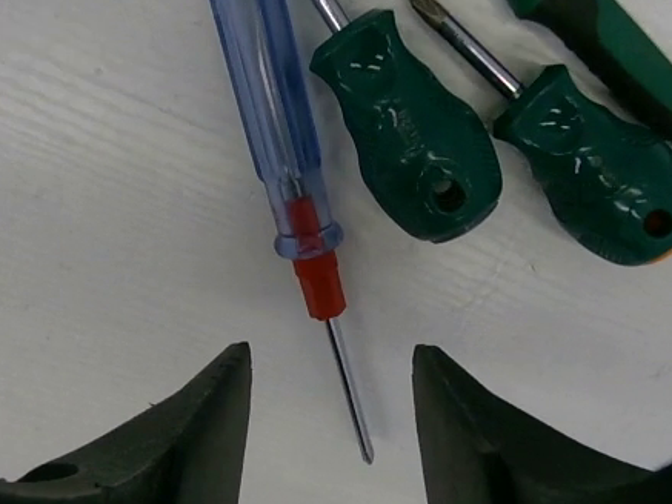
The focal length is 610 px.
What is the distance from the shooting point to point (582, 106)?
0.490 feet

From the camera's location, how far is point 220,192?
0.181m

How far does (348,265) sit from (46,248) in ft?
0.307

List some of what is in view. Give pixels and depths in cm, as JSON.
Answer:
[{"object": "blue-handled screwdriver", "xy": [266, 92], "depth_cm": 15.6}]

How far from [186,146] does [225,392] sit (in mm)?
88

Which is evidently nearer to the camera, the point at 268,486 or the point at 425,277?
the point at 425,277

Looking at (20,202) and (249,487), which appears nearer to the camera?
(20,202)

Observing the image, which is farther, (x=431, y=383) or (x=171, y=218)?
(x=171, y=218)

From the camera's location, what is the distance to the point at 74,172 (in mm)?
178

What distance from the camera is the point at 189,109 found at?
6.75 inches

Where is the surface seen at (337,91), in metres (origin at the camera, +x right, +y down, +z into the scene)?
(0.000, -0.040, 0.150)

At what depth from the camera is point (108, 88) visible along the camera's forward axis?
0.169 metres

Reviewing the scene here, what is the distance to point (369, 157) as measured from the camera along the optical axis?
0.505 ft

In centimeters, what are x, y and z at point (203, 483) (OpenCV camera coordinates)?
(-2.1, 3.6, 9.3)

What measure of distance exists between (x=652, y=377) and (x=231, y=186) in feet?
0.515

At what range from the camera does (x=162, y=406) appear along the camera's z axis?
0.100m

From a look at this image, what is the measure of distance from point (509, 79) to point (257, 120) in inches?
2.64

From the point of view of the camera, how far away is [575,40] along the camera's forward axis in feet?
0.505
